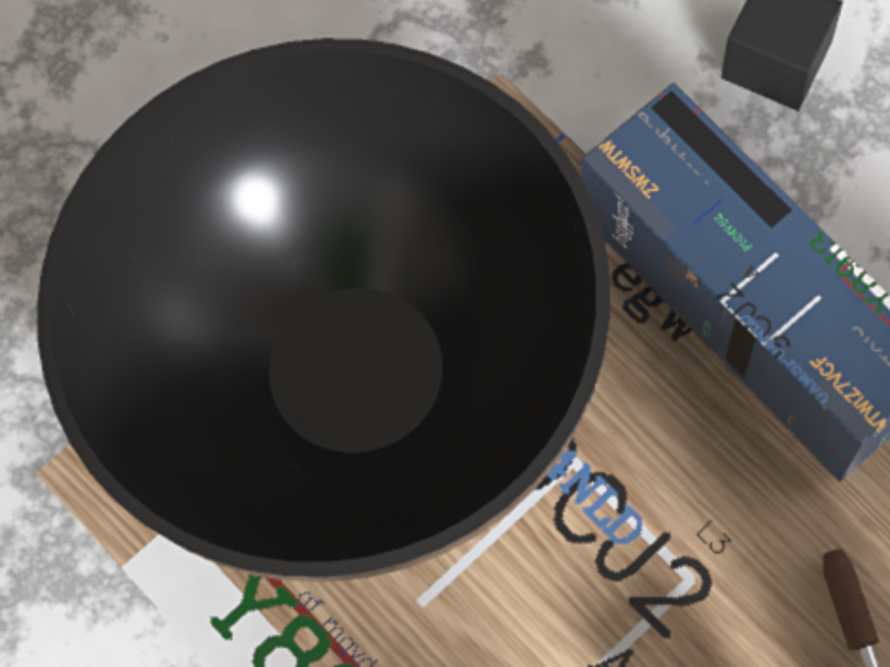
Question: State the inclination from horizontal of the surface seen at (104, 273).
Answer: About 67°.

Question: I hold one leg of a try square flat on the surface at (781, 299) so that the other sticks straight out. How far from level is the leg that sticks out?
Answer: About 90°.

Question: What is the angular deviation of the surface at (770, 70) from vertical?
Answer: About 0°.

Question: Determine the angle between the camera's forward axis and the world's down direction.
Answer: About 20°.

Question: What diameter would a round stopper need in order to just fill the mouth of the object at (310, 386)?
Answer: About 19 cm.

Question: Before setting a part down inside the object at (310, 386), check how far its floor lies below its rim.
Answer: About 8 cm.

